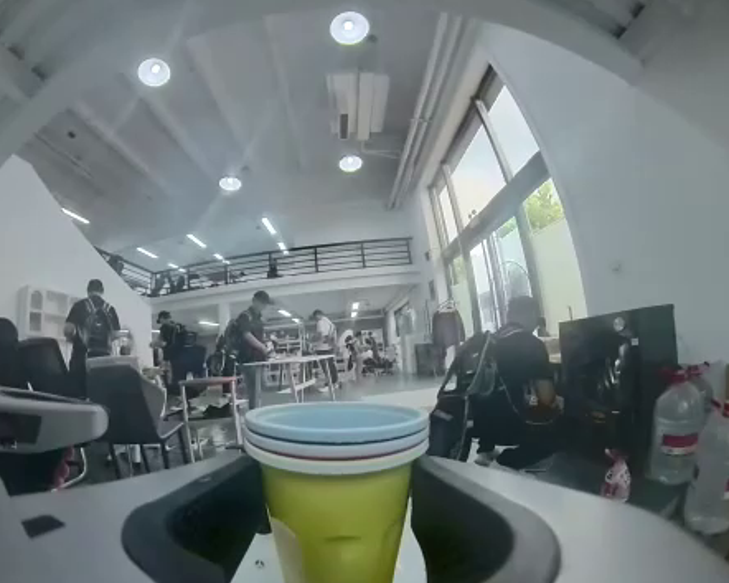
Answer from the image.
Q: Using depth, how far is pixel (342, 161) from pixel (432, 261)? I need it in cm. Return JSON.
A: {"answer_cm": 291}
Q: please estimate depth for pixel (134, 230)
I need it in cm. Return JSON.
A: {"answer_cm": 592}
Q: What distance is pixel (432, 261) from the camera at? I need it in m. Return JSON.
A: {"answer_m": 5.32}
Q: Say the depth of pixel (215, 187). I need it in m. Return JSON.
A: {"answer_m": 5.74}
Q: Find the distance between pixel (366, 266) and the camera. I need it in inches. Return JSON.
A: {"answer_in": 249}
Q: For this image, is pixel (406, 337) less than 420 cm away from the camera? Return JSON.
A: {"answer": false}
